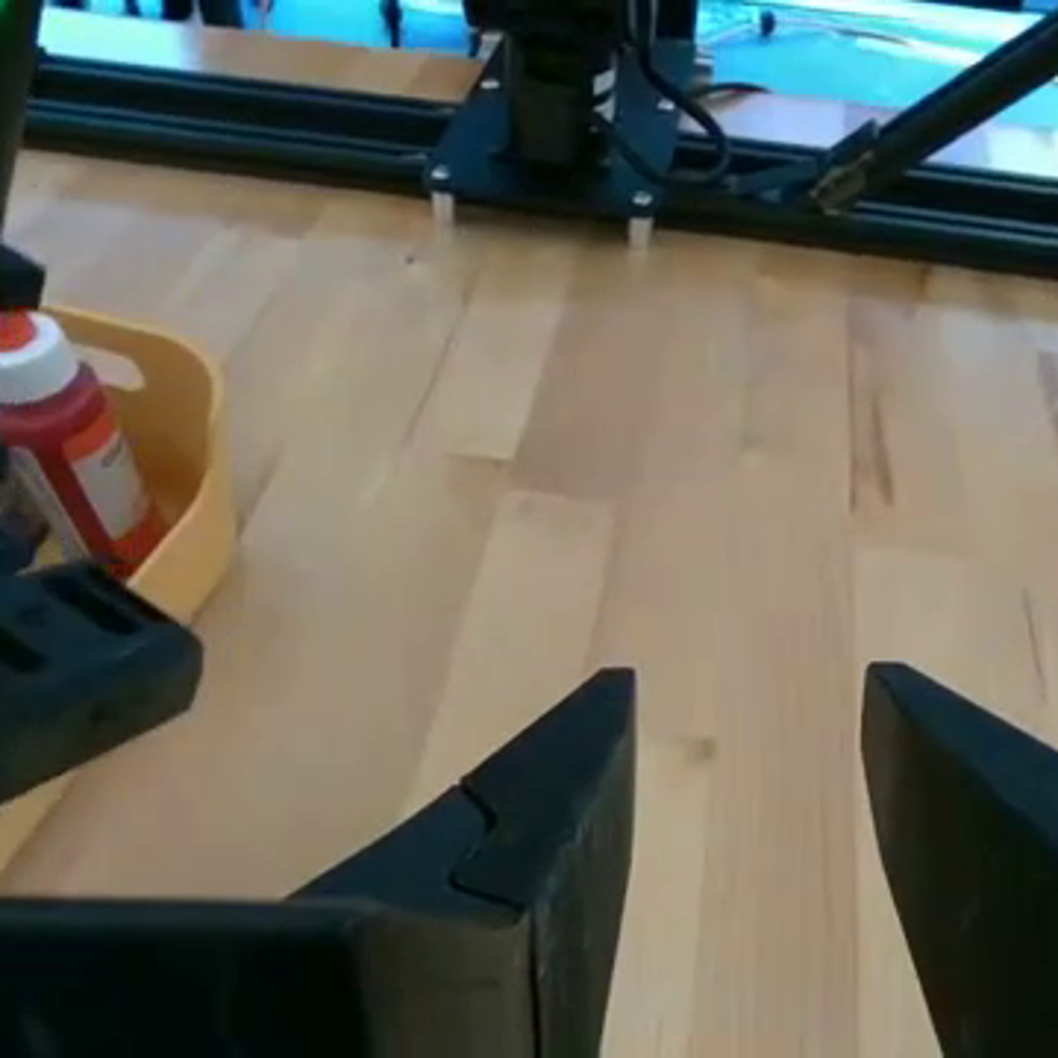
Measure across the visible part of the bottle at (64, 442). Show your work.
Physical size ≈ 3.2 cm
Edges: (17, 470), (111, 415)
Size in pixels = √((111 - 17)² + (470 - 415)²) = 109 px
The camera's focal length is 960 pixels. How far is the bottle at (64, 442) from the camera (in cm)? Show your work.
Depth = focal length × physical size / size in pixels = 960 × 3.2 / 109 = 28.2 cm
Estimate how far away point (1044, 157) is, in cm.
57.5
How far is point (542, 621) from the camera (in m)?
0.346
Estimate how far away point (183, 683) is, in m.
0.189
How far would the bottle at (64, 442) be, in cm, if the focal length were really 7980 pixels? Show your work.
Depth = focal length × physical size / size in pixels = 7980 × 3.2 / 109 = 234.3 cm
